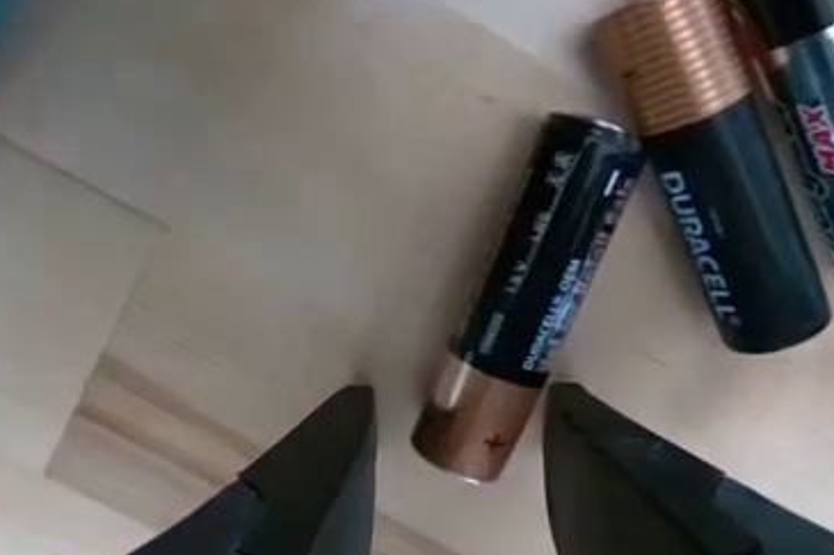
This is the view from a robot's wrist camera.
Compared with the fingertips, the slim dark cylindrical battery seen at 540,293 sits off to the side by 9mm right.
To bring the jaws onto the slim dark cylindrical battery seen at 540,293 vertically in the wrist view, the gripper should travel 24mm up.
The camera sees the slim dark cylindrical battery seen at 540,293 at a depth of 90mm.
